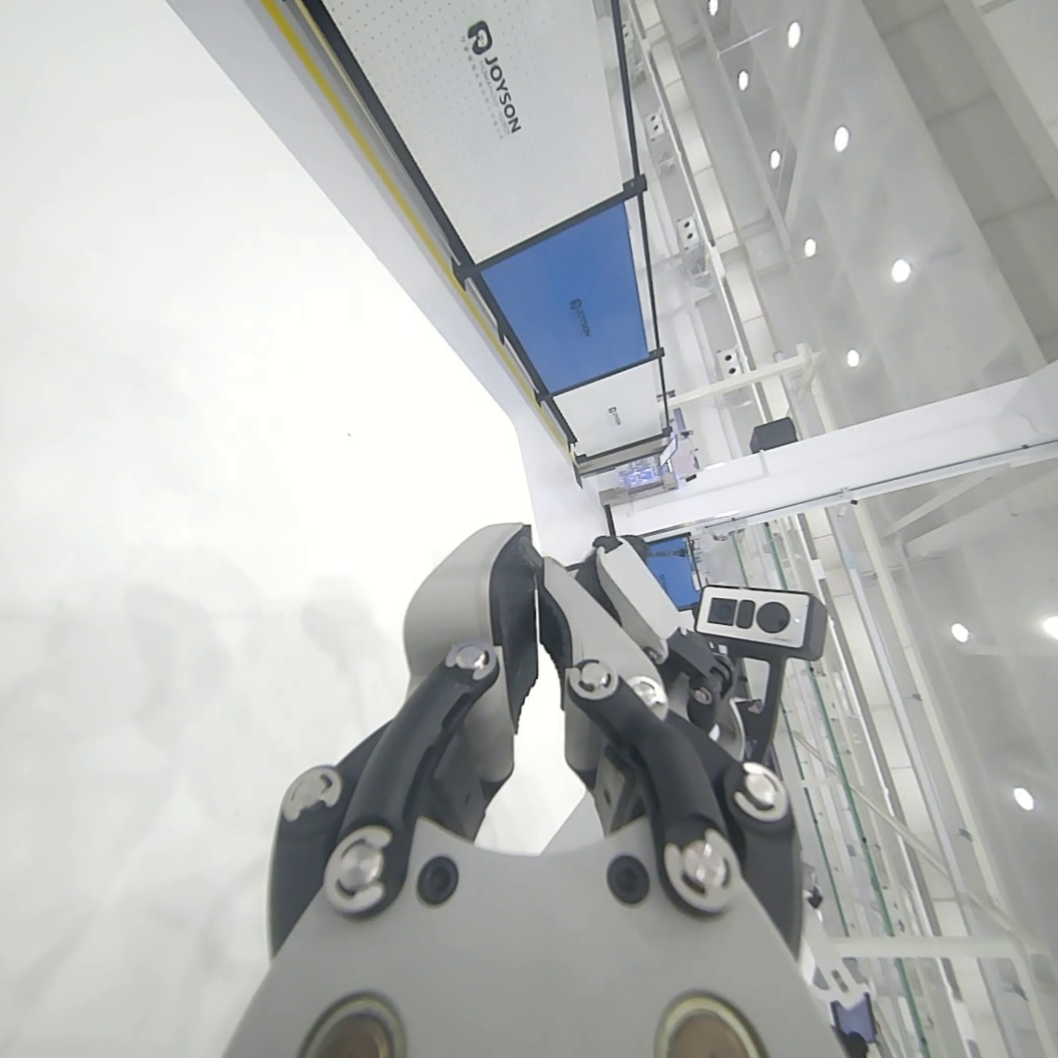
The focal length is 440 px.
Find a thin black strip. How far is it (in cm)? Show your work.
Pixel: (636, 185)
Endpoints: (464, 276), (645, 182)
Span in the image = sqrt((645 - 464)^2 + (276 - 182)^2) = 204 px
True span: about 73.5 cm
Distance from the camera = focal length * true span / span in the image = 440 * 73.5 / 204 = 158.5 cm
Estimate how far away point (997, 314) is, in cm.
253.5
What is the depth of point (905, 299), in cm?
308.8
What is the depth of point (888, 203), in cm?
305.7
